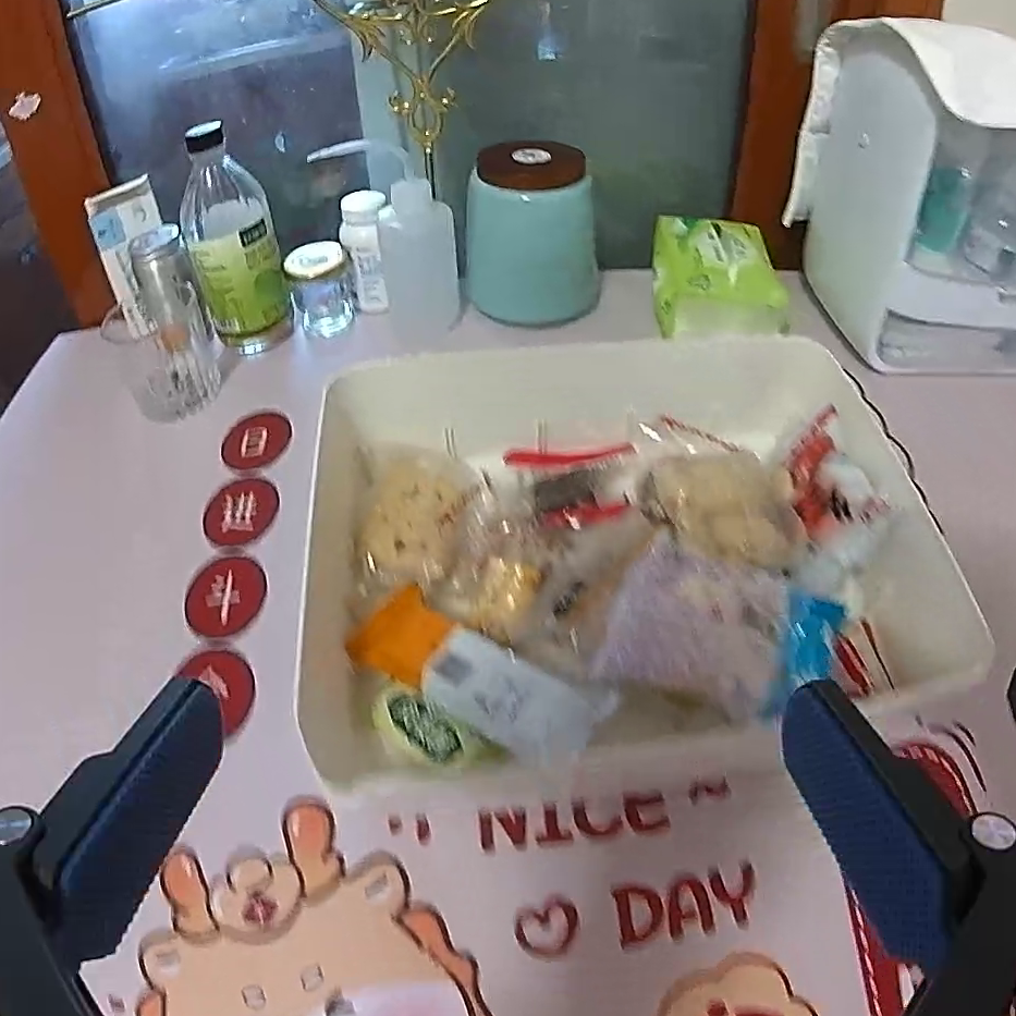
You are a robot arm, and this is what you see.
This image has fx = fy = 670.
Looking through the camera, the green tissue pack is about forty-eight centimetres away.
In reality, the teal canister is ten centimetres wide.
